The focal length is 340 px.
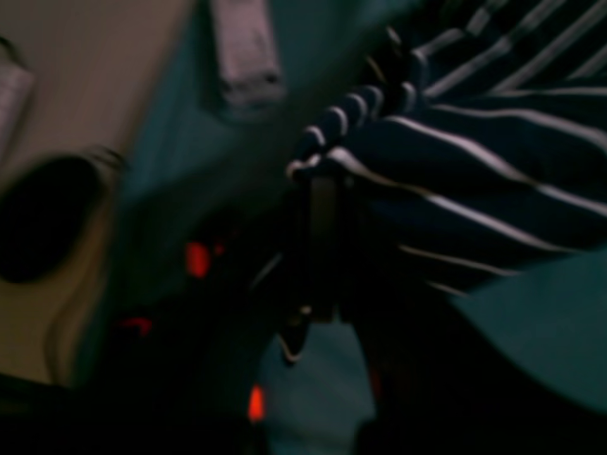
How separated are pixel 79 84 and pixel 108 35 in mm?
59

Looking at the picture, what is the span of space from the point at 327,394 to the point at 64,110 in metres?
0.335

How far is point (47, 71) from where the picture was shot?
1.123 ft

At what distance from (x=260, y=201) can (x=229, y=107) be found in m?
0.091

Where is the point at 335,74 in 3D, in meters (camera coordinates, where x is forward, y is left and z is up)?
(0.291, -0.027, 0.129)

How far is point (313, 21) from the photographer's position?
1.017ft

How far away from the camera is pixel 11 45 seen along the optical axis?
361 millimetres

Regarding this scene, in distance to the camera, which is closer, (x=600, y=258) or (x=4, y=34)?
(x=600, y=258)

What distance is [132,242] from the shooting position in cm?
27.0

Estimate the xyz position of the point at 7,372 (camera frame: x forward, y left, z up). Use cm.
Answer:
(26.1, 21.9, -10.8)

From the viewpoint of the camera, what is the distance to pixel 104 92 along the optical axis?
1.062 feet

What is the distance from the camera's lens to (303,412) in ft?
0.737

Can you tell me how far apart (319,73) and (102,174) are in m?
0.202

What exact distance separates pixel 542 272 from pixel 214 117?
27.8cm

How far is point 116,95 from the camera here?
32.1cm

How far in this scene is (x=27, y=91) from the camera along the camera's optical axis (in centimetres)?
33.2

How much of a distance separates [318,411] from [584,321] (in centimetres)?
18.3

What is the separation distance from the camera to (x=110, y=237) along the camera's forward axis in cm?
26.9

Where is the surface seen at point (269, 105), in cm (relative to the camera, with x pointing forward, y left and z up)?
(28.9, 2.8, 10.1)

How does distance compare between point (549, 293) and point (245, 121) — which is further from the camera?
point (245, 121)

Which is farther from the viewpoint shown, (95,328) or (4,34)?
(4,34)
